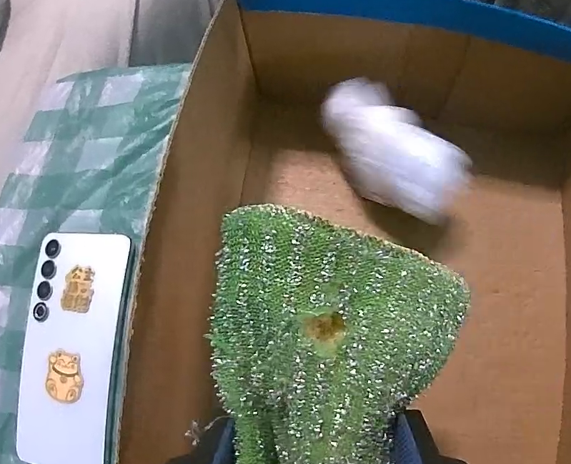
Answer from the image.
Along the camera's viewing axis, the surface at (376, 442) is 3.9 in out.
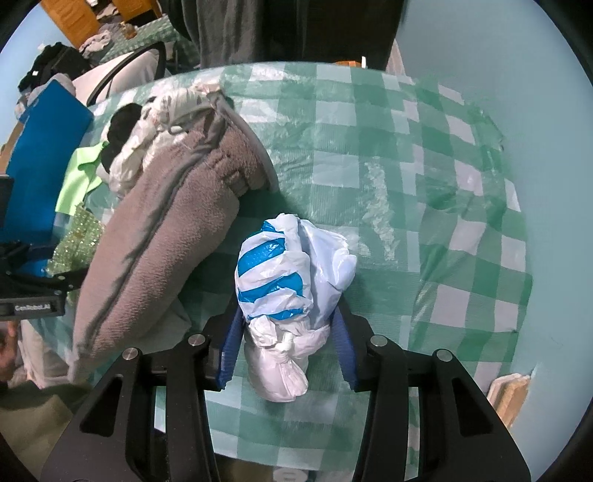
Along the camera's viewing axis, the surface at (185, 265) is 4.4 in out.
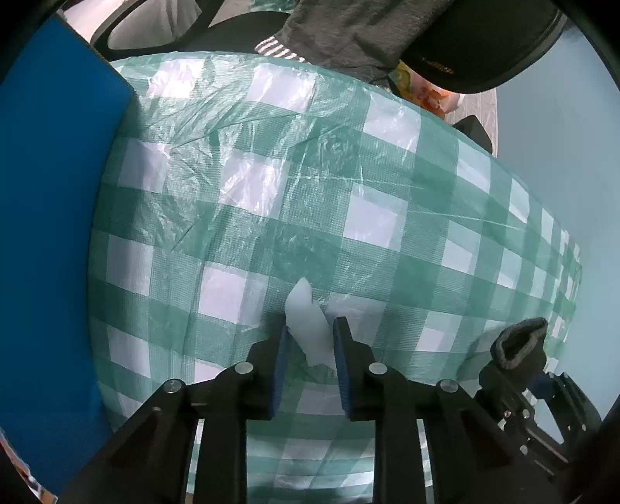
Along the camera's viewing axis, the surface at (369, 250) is 5.1 in out.
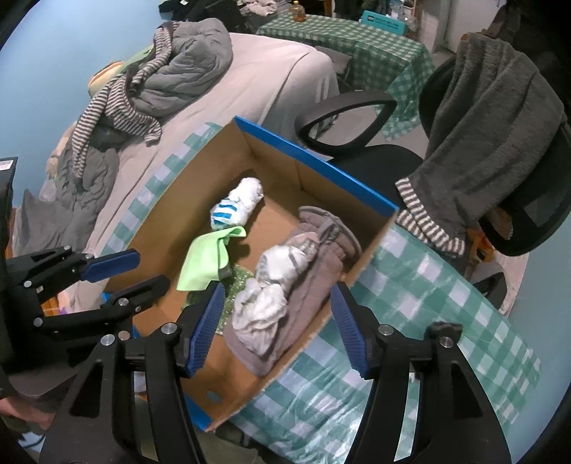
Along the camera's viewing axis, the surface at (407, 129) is 42.4 in out.
